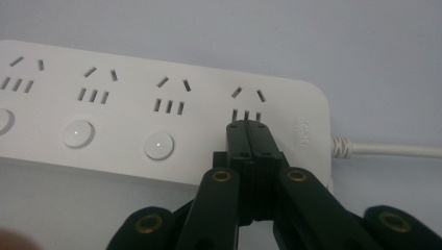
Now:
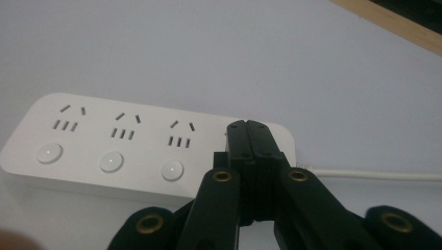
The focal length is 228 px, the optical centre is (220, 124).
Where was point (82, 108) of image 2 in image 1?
[40, 61]
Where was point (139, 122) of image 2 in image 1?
[115, 80]
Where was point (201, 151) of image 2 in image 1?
[199, 119]
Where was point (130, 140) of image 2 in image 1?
[104, 104]
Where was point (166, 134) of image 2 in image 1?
[151, 96]
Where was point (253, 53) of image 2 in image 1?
out of view
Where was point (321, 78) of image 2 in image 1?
[364, 20]
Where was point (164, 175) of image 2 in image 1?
[148, 152]
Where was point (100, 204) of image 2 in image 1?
[76, 184]
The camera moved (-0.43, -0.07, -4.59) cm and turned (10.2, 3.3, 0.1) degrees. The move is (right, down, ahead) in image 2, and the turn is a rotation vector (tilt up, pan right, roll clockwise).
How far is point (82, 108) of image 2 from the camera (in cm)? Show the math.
Match in image 1: (40, 61)
Lens distortion: small
Corrected for the turn = (40, 61) rotated by (-10.2, -3.3, -0.1) degrees = (24, 101)
Parallax in x = 24 − 82 = -58 px
Pixels from centre = 24 − 220 = -196 px
Depth = (focal length × move right − pixels from centre × move ahead) / parallax = (228 × (-0.43) − (-196) × (-4.59)) / (-58) = (-98.04 − 899.64) / (-58) = -997.68 / (-58) = 17.2 cm
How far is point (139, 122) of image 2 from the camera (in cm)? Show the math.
Match in image 1: (115, 80)
Lens distortion: small
Corrected for the turn = (115, 80) rotated by (-10.2, -3.3, -0.1) degrees = (101, 121)
Parallax in x = 101 − 139 = -38 px
Pixels from centre = 101 − 220 = -119 px
Depth = (focal length × move right − pixels from centre × move ahead) / parallax = (228 × (-0.43) − (-119) × (-4.59)) / (-38) = (-98.04 − 546.21) / (-38) = -644.25 / (-38) = 17.0 cm
